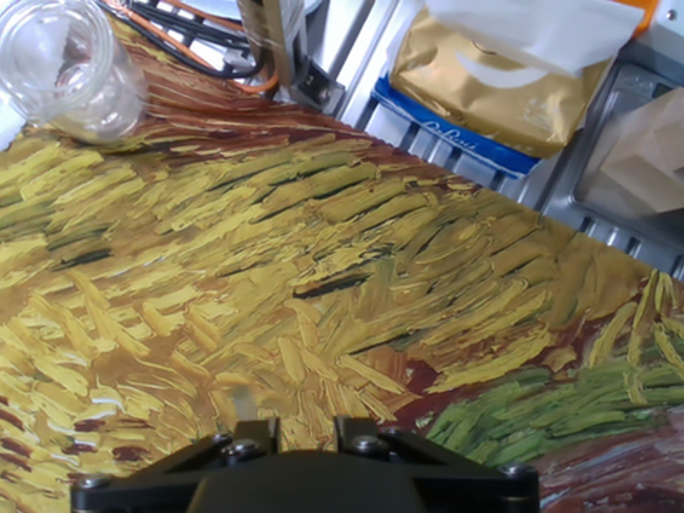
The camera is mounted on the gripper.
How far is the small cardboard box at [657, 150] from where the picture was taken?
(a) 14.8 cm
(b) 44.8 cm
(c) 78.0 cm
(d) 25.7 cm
b

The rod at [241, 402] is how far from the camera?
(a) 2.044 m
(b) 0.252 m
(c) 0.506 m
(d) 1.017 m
c

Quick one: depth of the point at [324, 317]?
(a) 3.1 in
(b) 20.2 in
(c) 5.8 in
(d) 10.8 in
b

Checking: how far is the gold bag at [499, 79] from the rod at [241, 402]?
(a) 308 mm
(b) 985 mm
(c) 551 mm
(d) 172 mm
a

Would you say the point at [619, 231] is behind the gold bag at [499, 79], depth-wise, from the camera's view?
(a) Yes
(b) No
a

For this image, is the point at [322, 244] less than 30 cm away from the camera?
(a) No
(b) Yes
a

